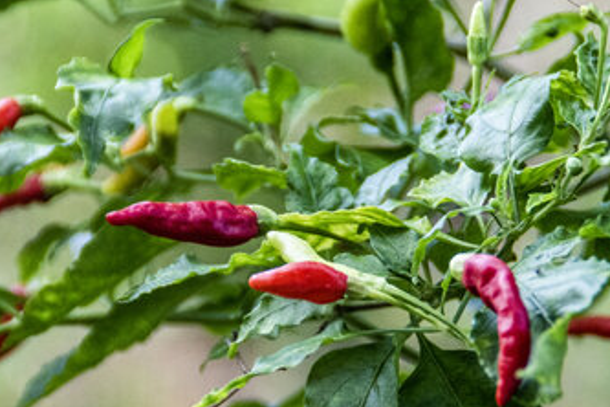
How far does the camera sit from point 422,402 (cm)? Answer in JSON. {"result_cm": 36.0}
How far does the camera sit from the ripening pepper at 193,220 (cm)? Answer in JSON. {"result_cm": 37.2}
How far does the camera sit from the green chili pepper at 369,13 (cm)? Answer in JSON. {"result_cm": 44.2}
